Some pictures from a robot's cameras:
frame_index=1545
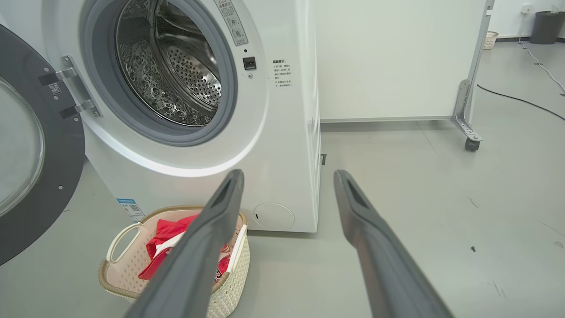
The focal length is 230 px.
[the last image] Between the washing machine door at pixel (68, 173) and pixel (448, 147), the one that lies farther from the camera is pixel (448, 147).
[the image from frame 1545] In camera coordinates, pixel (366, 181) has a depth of 29.8 in.
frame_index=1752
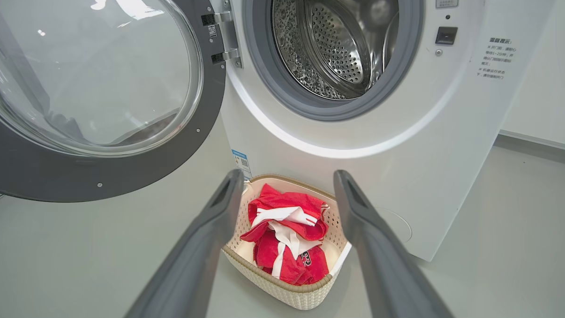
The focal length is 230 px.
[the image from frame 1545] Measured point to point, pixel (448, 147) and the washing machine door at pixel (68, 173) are 44.1 in apart.
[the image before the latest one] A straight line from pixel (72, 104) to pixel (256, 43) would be 15.3 in long.
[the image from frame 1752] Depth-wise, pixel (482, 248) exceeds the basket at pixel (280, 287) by 5.4 in.
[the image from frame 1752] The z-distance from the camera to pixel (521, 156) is 28.9 in.
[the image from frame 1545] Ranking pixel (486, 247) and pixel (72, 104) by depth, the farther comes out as pixel (486, 247).
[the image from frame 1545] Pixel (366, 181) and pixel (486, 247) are 13.0 in apart.
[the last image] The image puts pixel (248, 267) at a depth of 14.2 in.
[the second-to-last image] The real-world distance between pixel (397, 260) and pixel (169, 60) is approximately 34.0 in.
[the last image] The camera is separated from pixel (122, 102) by 13.9 in.
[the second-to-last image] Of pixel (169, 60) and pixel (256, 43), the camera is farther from pixel (169, 60).
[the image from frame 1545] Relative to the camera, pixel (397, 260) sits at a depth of 2.5 in.
